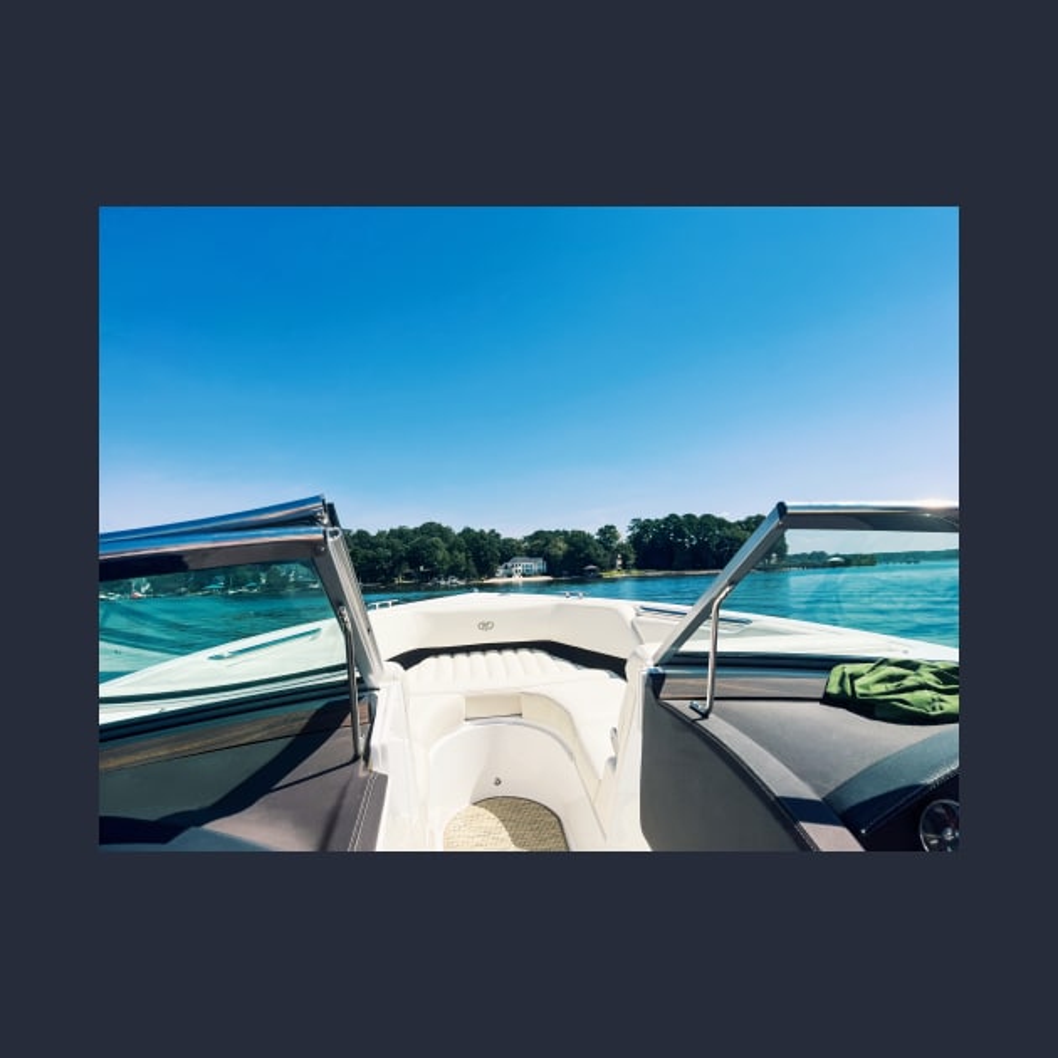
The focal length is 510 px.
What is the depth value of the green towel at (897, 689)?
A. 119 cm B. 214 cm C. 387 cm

A. 119 cm

